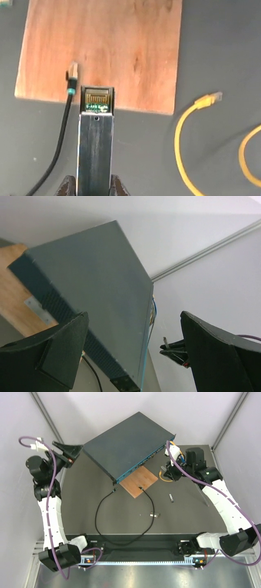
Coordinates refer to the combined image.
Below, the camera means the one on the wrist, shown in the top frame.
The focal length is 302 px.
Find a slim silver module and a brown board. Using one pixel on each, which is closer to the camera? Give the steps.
Slim silver module: pixel (94, 138), depth ≈ 12.2 cm
Brown board: pixel (118, 37), depth ≈ 42.8 cm
Compare the depths: 12.2 < 42.8
Closer: slim silver module
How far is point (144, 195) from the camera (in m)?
0.411
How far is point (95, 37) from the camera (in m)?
0.427
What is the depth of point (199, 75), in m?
0.432
